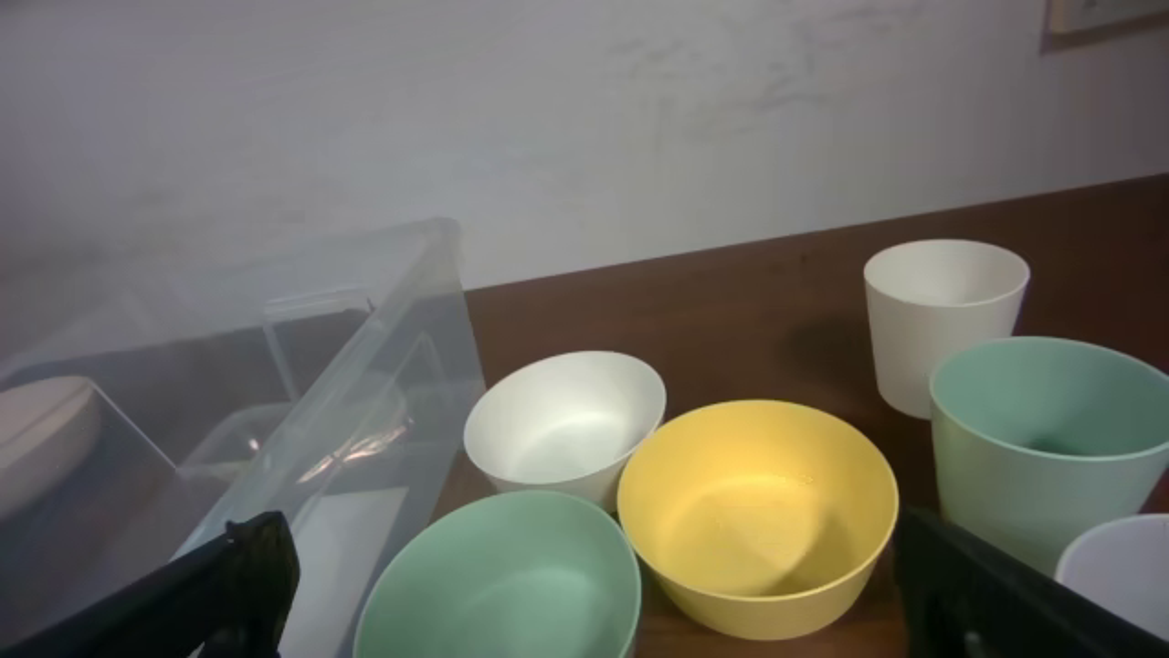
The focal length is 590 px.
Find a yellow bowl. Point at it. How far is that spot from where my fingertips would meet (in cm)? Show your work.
Where the fingertips would meet: at (578, 544), depth ≈ 9.5 cm
Yellow bowl: at (757, 494), depth ≈ 31.5 cm
Ahead = object depth − fingertip depth = 31.5 − 9.5 = 22.0 cm
Right of the fingertips ≈ 9.5 cm
Down from the fingertips ≈ 5.5 cm
Straight-line distance = √(ahead² + right² + down²) = √(22.0² + 9.5² + 5.5²) = 24.6 cm
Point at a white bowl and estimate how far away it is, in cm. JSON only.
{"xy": [561, 421], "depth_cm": 40.3}
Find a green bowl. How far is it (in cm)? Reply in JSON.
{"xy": [514, 583], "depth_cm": 29.7}
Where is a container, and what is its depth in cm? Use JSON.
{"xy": [1049, 403], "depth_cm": 25.6}
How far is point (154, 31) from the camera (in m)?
0.555
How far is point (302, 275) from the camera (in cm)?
44.9
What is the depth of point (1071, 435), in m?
0.254
